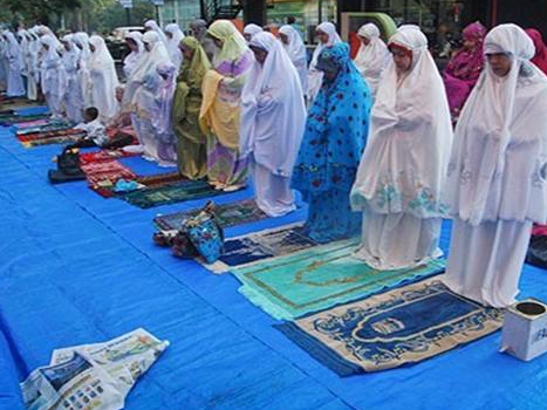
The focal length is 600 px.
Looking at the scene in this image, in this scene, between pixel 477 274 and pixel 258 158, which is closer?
pixel 477 274

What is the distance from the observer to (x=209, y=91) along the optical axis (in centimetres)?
562

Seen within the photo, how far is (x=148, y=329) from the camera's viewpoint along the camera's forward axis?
3277 millimetres

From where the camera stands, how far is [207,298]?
361 centimetres

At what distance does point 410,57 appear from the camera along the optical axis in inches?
142

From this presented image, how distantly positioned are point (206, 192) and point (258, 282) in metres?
2.17

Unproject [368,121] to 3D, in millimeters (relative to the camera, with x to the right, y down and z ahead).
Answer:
(659, -583, 4208)

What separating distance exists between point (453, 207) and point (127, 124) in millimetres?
5863

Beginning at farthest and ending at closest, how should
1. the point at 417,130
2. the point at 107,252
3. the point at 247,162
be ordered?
the point at 247,162 > the point at 107,252 > the point at 417,130

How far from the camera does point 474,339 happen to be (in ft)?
10.1

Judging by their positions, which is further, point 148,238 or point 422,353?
point 148,238

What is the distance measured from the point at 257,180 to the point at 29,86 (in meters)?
9.44

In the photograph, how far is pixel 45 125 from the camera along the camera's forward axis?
9.69 metres

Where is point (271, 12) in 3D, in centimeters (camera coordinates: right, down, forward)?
(-7, -562, 1753)

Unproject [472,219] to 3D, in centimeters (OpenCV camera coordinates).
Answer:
(103, 8, 316)

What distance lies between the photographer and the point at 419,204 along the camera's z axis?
3707 mm

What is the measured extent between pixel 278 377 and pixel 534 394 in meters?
1.13

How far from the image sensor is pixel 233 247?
440 cm

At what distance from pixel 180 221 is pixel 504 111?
9.11 feet

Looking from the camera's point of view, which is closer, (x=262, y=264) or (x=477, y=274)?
(x=477, y=274)

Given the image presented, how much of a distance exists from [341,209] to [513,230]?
1431mm

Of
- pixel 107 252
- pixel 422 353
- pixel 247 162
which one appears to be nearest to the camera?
pixel 422 353

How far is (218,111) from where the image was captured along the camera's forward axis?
563cm
